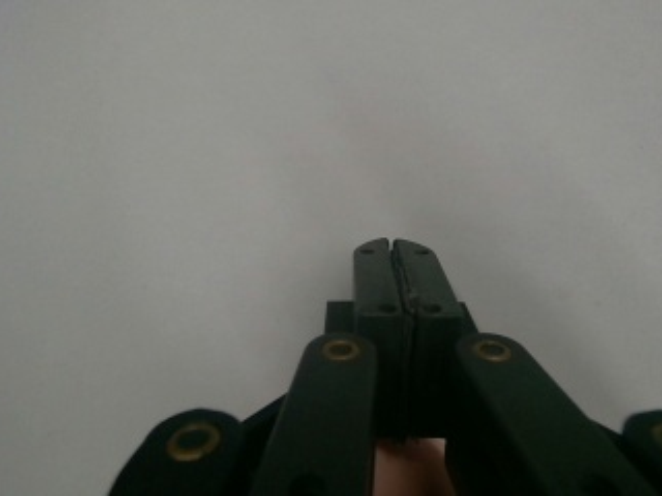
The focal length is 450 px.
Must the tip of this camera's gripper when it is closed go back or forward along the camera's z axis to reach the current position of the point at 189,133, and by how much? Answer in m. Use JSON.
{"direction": "forward", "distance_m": 0.020}

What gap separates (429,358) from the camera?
70 mm

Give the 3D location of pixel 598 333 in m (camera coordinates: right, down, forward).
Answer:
(0.067, 0.022, 0.110)

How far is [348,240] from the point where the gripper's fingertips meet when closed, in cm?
1.6

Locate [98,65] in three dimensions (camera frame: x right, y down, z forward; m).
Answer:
(-0.071, -0.056, 0.140)

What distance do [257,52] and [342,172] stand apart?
4.9cm

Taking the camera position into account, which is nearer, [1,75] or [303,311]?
[303,311]

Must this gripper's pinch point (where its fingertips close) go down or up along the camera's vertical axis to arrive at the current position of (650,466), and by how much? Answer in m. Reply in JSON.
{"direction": "down", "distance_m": 0.018}

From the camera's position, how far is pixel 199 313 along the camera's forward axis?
116mm

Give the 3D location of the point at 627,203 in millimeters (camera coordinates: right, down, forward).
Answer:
(83, -13, 121)

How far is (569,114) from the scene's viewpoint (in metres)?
0.131

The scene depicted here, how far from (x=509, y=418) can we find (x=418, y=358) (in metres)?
0.020

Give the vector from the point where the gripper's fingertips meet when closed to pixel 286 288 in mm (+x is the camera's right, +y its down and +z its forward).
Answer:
(-26, 4, 5)

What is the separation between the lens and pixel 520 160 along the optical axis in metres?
0.126

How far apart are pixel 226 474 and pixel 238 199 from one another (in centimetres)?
8.8

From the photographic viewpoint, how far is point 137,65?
0.460ft

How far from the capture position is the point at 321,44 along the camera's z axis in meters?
0.141

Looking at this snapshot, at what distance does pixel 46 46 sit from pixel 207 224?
3.19 inches

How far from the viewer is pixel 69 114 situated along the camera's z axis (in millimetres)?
135

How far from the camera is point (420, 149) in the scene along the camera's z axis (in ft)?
0.420

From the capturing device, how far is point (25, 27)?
0.146 metres

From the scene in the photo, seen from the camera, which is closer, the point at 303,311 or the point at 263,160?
the point at 303,311

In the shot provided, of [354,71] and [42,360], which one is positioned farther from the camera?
[354,71]

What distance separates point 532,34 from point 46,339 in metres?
0.166

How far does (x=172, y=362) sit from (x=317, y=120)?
76 millimetres
